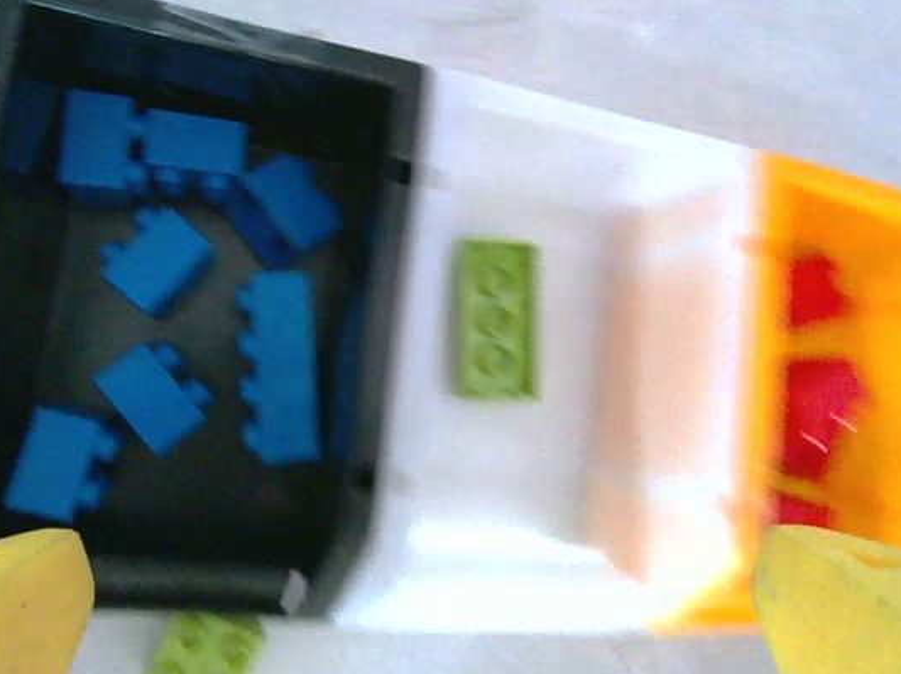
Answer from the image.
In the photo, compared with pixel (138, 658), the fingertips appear higher.
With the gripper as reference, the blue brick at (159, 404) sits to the left.
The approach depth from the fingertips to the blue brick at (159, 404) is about 11 cm.
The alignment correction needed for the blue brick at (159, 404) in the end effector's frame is 8 cm to the left and 5 cm down.
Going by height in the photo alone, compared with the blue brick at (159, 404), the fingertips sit lower.
